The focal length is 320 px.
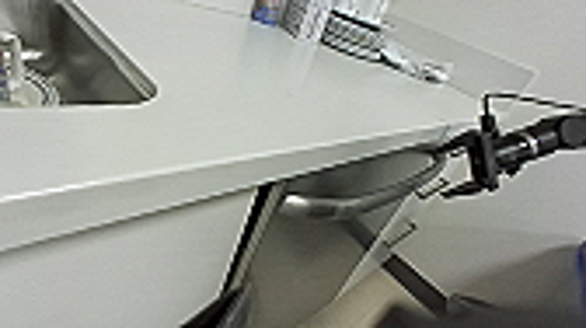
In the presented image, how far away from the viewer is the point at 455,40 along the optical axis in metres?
1.181

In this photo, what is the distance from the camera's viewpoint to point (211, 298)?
479 mm

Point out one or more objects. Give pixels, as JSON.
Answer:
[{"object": "dishwasher", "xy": [367, 179]}]

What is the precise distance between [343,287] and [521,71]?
3.231ft

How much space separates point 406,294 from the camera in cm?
147.4

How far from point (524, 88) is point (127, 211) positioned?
1.266 meters

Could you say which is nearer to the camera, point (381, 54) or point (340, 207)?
point (340, 207)

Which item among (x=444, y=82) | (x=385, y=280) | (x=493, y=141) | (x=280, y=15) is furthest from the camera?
(x=385, y=280)

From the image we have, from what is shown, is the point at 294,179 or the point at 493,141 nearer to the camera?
the point at 294,179

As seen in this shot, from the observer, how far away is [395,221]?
1.051 m

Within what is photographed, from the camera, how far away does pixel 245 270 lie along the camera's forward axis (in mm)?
473

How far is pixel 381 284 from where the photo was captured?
1480mm

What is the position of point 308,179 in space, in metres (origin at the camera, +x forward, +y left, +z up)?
(0.420, -0.021, -0.020)

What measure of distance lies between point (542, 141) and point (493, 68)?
0.655 m

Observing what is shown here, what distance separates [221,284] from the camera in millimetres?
472

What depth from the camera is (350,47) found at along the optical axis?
964mm

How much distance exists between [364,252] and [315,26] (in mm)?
718

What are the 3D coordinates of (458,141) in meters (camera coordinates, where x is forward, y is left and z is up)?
(0.613, -0.321, 0.045)
